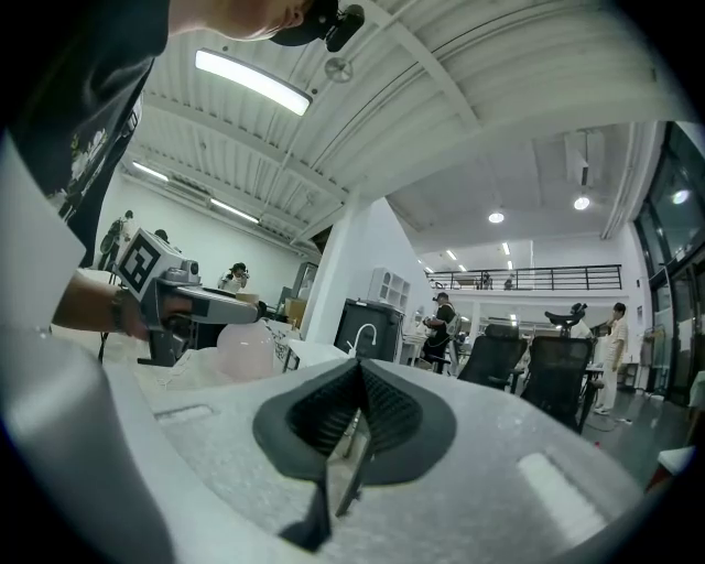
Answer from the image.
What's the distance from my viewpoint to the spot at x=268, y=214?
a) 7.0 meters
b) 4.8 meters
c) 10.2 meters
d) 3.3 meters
d

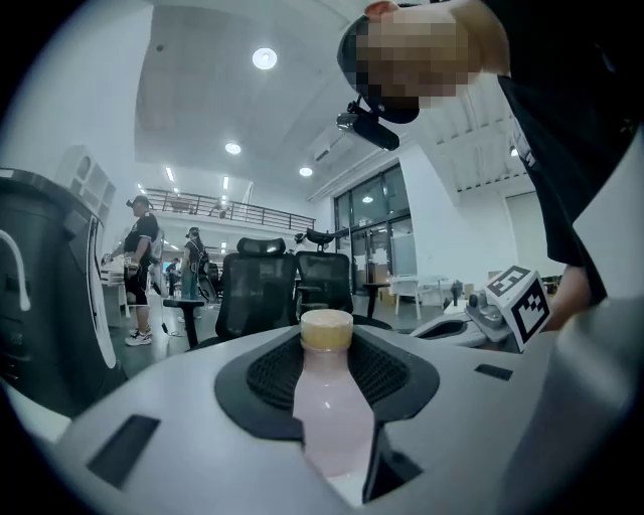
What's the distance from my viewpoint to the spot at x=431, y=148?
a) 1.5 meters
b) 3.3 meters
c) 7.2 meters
a

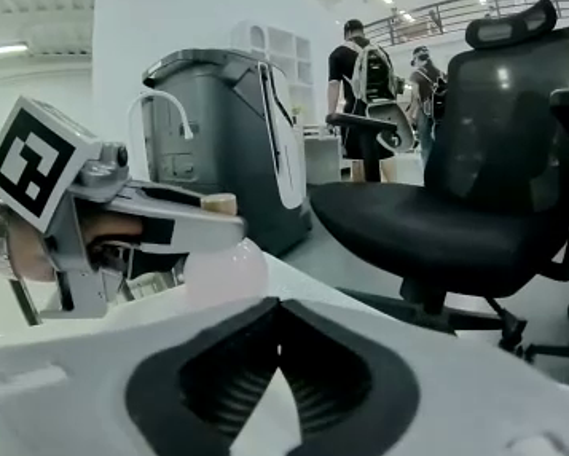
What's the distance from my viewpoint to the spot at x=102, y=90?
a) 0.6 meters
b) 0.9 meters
b

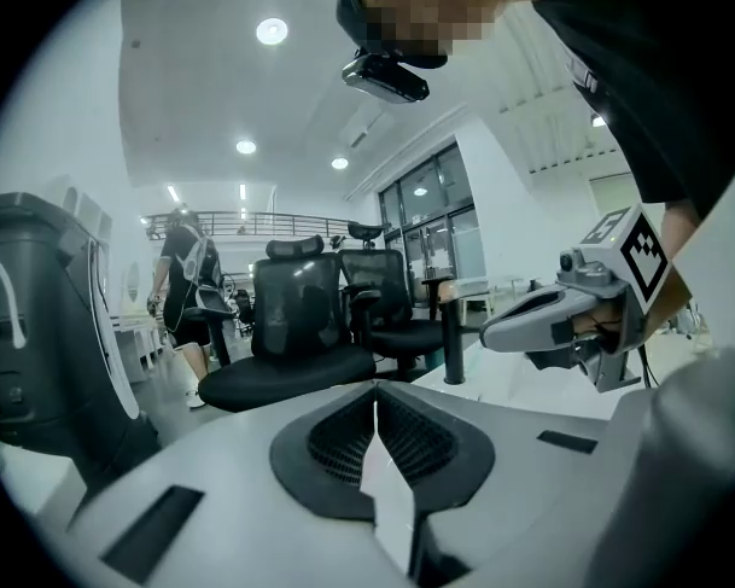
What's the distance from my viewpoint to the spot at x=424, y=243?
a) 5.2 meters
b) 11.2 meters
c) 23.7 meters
a

